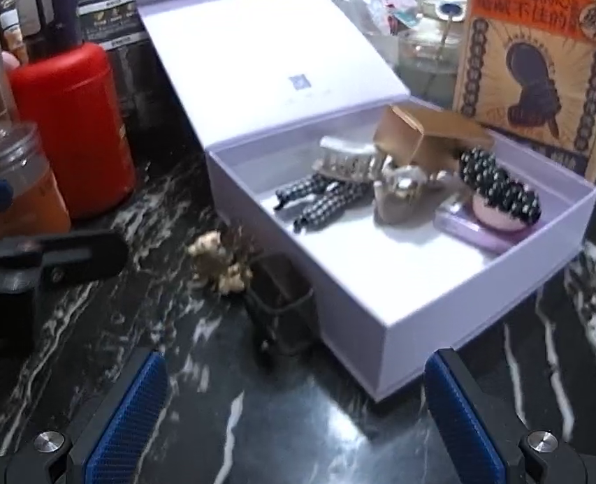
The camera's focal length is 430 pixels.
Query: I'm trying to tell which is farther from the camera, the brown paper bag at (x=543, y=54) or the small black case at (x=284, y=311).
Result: the brown paper bag
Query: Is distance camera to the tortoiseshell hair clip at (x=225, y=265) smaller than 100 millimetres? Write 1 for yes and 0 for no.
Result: 0
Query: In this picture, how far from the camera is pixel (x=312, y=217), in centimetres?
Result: ~33.0 centimetres
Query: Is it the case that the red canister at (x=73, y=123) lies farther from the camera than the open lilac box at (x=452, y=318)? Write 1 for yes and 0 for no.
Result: 1
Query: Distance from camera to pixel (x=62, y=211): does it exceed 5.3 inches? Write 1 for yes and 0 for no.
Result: 1
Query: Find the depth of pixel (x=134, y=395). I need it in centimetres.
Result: ~8.6 centimetres
